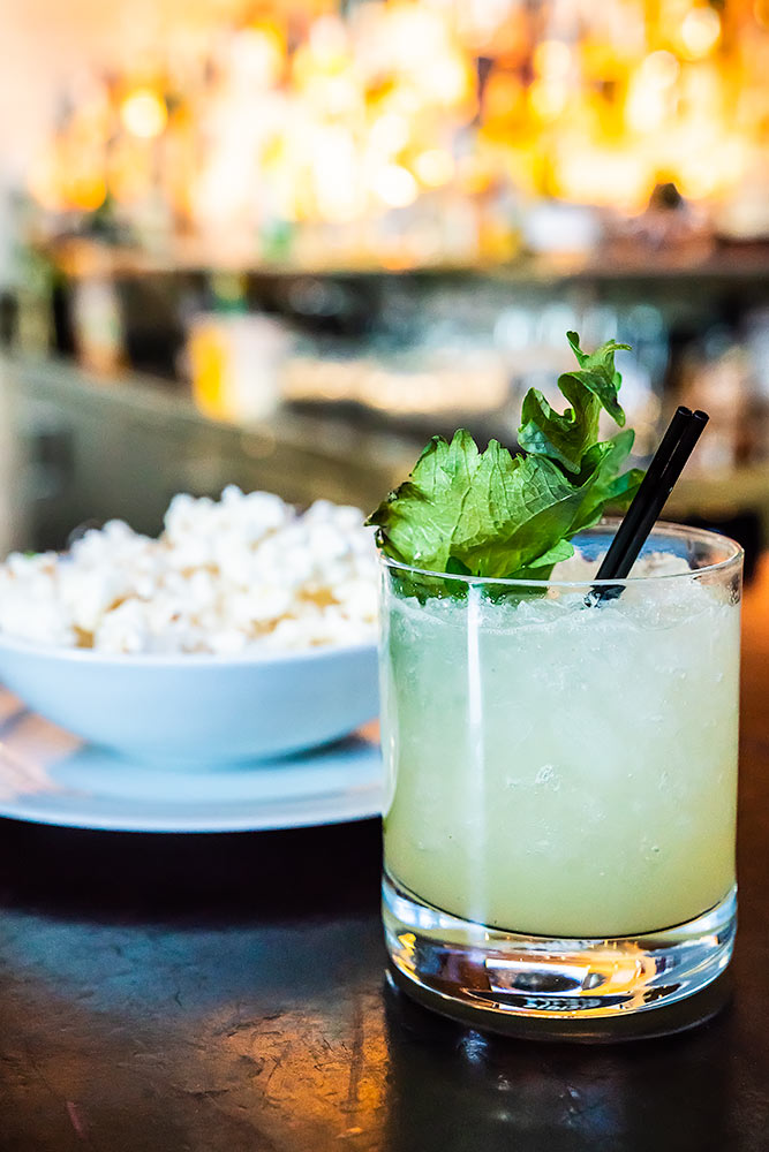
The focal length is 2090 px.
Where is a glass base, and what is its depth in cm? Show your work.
Location: (559, 974)
Edge pixels: (390, 956), (722, 984)
Apparent size = sqrt((722 - 390)^2 + (984 - 956)^2) = 333 px
True size ≈ 7.5 cm
Depth = focal length * true size / apparent size = 2090 * 7.5 / 333 = 47.1 cm
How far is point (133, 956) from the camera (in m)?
0.511
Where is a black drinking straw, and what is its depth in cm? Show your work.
Location: (650, 499)
Edge pixels: (593, 603), (696, 411)
Apparent size = sqrt((696 - 593)^2 + (603 - 411)^2) = 218 px
True size ≈ 4.8 cm
Depth = focal length * true size / apparent size = 2090 * 4.8 / 218 = 46.0 cm
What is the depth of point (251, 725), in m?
0.597
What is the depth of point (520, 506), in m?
0.464
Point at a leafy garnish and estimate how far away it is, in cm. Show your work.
Location: (515, 489)
Edge pixels: (398, 560), (624, 415)
Apparent size = sqrt((624 - 398)^2 + (560 - 415)^2) = 269 px
True size ≈ 6.0 cm
Depth = focal length * true size / apparent size = 2090 * 6.0 / 269 = 46.6 cm
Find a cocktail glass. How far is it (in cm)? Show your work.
Location: (564, 788)
Edge pixels: (536, 1033), (592, 529)
Apparent size = sqrt((592 - 536)^2 + (1033 - 529)^2) = 507 px
True size ≈ 11.4 cm
Depth = focal length * true size / apparent size = 2090 * 11.4 / 507 = 47.0 cm
